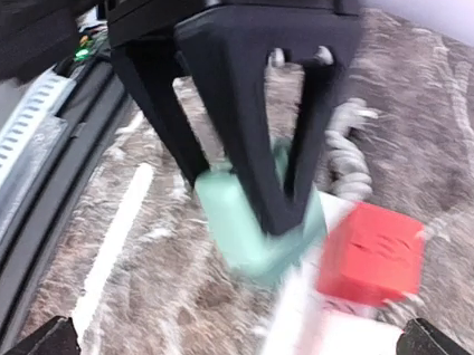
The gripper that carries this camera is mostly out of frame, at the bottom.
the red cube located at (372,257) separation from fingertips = 17.9cm
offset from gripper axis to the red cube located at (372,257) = right by 9.1cm, down by 8.4cm
